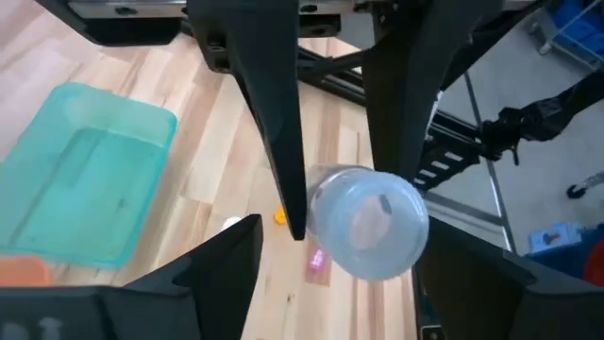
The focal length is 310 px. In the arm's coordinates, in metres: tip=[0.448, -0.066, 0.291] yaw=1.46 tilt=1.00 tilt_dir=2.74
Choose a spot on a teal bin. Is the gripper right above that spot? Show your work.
Teal bin: pixel (85, 189)
Spot straight below the gripper: (333, 226)
Gap right in the image ≈ -0.162 m
Gap up in the image ≈ 0.135 m
Image right, in the arm's axes = (cos(yaw), sin(yaw)) = (cos(1.46), sin(1.46)) = (0.111, 0.994)
Image up, in the arm's axes = (-sin(yaw), cos(yaw)) = (-0.994, 0.111)
Move = gap right * image right + gap up * image up = -0.162 * (0.111, 0.994) + 0.135 * (-0.994, 0.111) = (-0.152, -0.146) m
New position = tip + move = (0.448, -0.066) + (-0.152, -0.146) = (0.296, -0.212) m
Length of the move = sqrt((-0.152)^2 + (-0.146)^2) = 0.211 m
Lined up (within 0.02 m)? 0.211 >= 0.02, so no
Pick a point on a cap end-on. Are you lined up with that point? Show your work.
Cap end-on: pixel (367, 222)
Spot straight below the gripper: (333, 226)
Gap right in the image ≈ -0.001 m
Gap up in the image ≈ -0.008 m
Image right, in the arm's axes = (cos(yaw), sin(yaw)) = (cos(1.46), sin(1.46)) = (0.111, 0.994)
Image up, in the arm's axes = (-sin(yaw), cos(yaw)) = (-0.994, 0.111)
Move = gap right * image right + gap up * image up = -0.001 * (0.111, 0.994) + (-0.008) * (-0.994, 0.111) = (0.008, -0.002) m
New position = tip + move = (0.448, -0.066) + (0.008, -0.002) = (0.456, -0.068) m
Length of the move = sqrt(0.008^2 + (-0.002)^2) = 0.008 m
Lined up (within 0.02 m)? 0.008 < 0.02, so yes
